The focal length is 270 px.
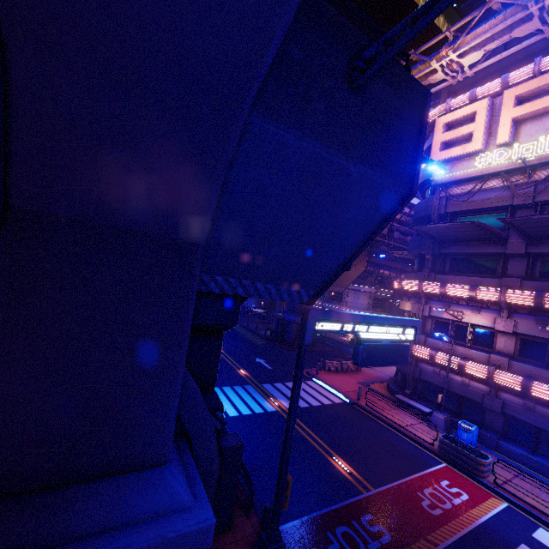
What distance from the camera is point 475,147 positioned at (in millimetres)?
17609

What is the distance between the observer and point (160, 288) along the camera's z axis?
445 cm

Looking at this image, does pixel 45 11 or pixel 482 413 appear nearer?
pixel 45 11

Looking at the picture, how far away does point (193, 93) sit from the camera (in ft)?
11.5

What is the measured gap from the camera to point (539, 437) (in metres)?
14.9

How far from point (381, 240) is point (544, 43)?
59.7ft

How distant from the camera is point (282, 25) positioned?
121 inches

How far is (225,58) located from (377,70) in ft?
11.8

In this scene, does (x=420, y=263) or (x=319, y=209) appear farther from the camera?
(x=420, y=263)

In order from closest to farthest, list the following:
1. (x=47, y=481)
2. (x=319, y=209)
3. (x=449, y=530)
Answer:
(x=47, y=481) < (x=319, y=209) < (x=449, y=530)

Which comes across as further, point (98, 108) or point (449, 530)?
point (449, 530)

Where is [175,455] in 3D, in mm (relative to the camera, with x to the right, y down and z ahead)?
(-1954, 3561, 5414)

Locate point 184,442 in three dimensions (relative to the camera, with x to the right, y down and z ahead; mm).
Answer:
(-2048, 3794, 6211)

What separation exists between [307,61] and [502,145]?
702 inches

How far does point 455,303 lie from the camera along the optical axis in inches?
750

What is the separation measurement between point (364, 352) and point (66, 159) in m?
8.52

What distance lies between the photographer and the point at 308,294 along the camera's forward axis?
31.0 feet

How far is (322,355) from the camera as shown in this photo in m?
32.3

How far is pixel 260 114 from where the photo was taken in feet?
15.7

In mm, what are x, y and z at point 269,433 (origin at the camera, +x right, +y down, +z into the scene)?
(-248, 8378, 14453)

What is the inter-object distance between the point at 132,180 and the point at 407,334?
9.74m

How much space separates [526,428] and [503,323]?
5848 millimetres

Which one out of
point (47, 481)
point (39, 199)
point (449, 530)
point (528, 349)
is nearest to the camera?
point (39, 199)
